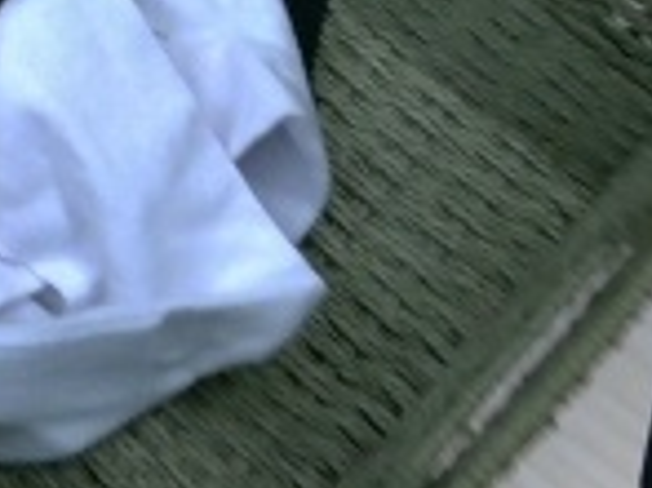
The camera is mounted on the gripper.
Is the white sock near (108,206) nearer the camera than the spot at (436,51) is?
Yes
